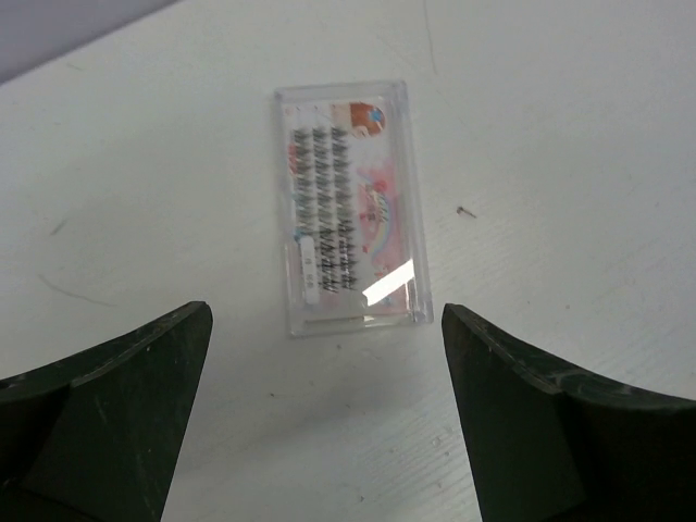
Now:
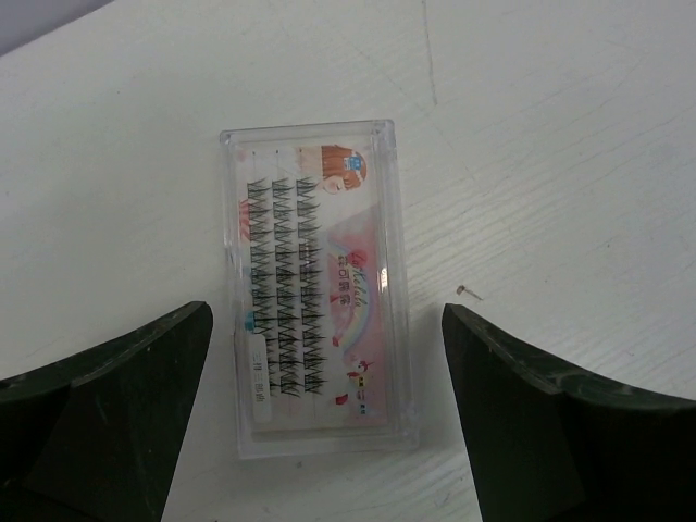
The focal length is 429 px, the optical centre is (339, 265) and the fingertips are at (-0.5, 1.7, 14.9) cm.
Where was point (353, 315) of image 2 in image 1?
[378, 229]
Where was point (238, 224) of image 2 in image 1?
[287, 161]
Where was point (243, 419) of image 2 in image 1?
[295, 311]
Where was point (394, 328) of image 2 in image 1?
[410, 238]
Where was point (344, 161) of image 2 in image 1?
[367, 114]
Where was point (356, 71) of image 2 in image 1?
[373, 48]
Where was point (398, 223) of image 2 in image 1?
[412, 161]
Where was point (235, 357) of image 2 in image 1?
[288, 260]
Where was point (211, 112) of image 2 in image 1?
[264, 78]
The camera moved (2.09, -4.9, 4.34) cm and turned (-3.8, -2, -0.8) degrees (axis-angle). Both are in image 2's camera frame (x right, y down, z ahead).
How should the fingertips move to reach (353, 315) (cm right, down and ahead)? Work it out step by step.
In image 1: (378, 229)
Lens distortion: small
With the camera's turn undone = (378, 229) rotated by (3.8, 2, 0.8) degrees = (394, 201)
Parallax in y = 201 - 315 = -114 px
Pixels from centre = 201 - 265 = -64 px
Depth = (focal length × move down - pixels from centre × move ahead) / parallax = (429 × (-4.9) - (-64) × 4.34) / (-114) = (-2102.1 - (-277.76)) / (-114) = -1824.34 / (-114) = 16.0 cm
Right of the camera = (x - centre x) × depth / focal length = (353 - 339) × 16.0 / 429 = 0.5 cm
Down from the camera = (y - centre y) × depth / focal length = (315 - 265) × 16.0 / 429 = 1.9 cm
Offset = (right, down, depth) - fingertips = (0.5, 1.9, 16.0) - (-0.5, 1.7, 14.9) = (1.0, 0.2, 1.1) cm
Is that point where the fingertips would close? maybe
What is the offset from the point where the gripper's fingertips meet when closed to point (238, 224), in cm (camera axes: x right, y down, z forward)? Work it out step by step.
In image 1: (287, 161)
Lens distortion: small
With the camera's turn undone = (287, 161) rotated by (3.8, 2, 0.8) degrees = (303, 130)
Parallax in y = 130 - 224 = -94 px
Pixels from centre = 130 - 265 = -135 px
Depth = (focal length × move down - pixels from centre × move ahead) / parallax = (429 × (-4.9) - (-135) × 4.34) / (-94) = (-2102.1 - (-585.9)) / (-94) = -1516.2 / (-94) = 16.1 cm
Right of the camera = (x - centre x) × depth / focal length = (238 - 339) × 16.1 / 429 = -3.8 cm
Down from the camera = (y - centre y) × depth / focal length = (224 - 265) × 16.1 / 429 = -1.5 cm
Offset = (right, down, depth) - fingertips = (-3.8, -1.5, 16.1) - (-0.5, 1.7, 14.9) = (-3.3, -3.2, 1.2) cm
Is that point where the fingertips would close? no
